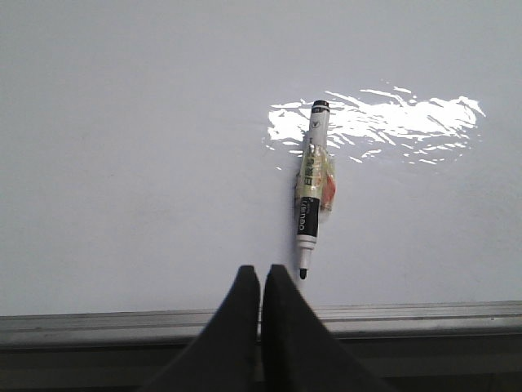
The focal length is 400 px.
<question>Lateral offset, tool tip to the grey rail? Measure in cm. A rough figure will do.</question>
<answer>11 right</answer>
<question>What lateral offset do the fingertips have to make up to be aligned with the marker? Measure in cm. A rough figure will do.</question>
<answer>4 right</answer>
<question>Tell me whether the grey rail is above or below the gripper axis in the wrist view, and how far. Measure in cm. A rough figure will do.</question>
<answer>13 down</answer>
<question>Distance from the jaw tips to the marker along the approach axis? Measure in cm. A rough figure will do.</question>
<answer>18</answer>
